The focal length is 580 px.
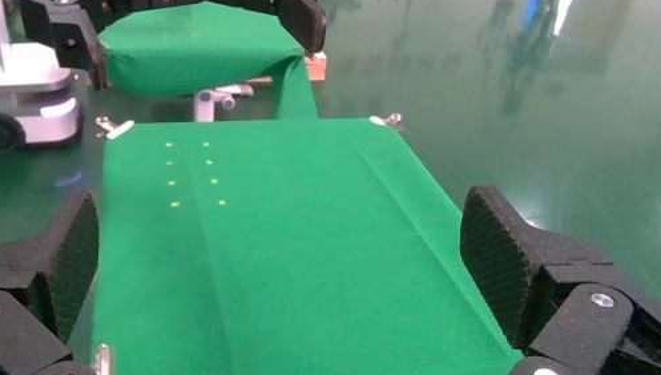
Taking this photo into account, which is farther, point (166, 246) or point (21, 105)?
point (21, 105)

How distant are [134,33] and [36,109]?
0.609m

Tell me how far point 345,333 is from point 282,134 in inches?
18.77

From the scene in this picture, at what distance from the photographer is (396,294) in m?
0.779

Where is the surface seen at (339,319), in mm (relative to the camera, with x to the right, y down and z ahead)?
(9, 164, 734)

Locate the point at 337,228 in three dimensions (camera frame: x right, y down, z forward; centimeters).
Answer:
(0.7, 6.0, 88.2)

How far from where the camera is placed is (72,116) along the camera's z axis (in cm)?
189.5

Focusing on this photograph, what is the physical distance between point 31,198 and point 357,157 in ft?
3.704

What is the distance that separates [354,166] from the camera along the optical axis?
1023 mm

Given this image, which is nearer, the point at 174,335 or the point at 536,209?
the point at 174,335

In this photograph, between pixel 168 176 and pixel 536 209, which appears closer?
pixel 168 176

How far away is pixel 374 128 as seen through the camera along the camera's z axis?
114.2 cm

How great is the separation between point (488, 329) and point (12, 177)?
1.559 meters

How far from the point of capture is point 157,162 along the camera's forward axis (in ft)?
3.218

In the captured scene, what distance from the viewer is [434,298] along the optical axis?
78.0 centimetres

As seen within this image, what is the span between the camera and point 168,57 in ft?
4.585

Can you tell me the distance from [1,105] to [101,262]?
51.62 inches

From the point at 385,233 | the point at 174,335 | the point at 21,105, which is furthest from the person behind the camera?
the point at 21,105

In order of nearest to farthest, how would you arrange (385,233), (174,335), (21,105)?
(174,335), (385,233), (21,105)

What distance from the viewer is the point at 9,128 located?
1786 mm

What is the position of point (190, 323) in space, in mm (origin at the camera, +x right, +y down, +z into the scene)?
(-172, 167, 698)

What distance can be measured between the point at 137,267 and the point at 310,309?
239mm

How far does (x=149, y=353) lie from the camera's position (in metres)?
0.652
